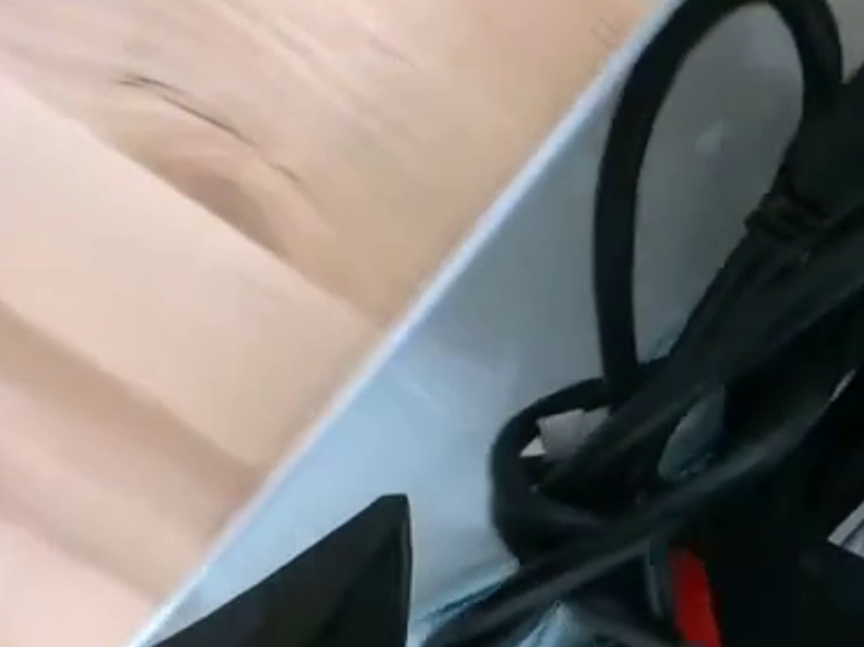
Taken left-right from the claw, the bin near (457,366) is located 2 centimeters left.
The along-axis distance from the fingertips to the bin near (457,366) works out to 4 centimeters.
